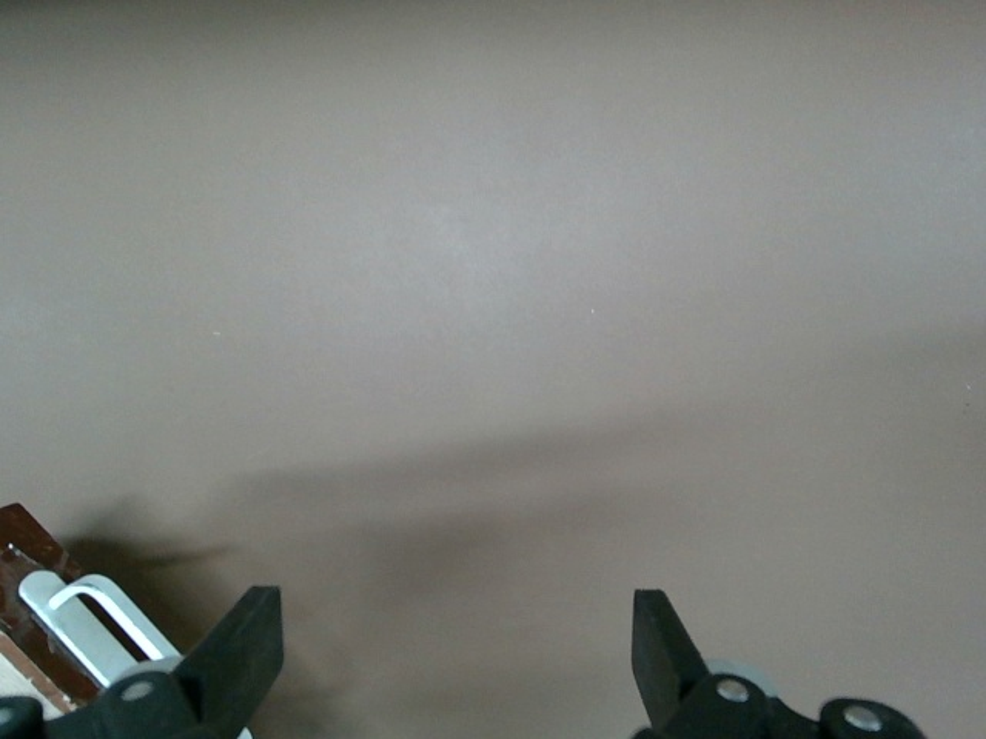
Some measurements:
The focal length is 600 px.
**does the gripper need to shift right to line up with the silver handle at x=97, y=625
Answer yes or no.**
No.

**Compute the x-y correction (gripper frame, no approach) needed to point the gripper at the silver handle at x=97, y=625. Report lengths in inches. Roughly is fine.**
Left: 10 in, then down: 6 in.

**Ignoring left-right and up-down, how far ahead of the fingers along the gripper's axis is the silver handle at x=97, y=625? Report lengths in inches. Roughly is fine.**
8 in.

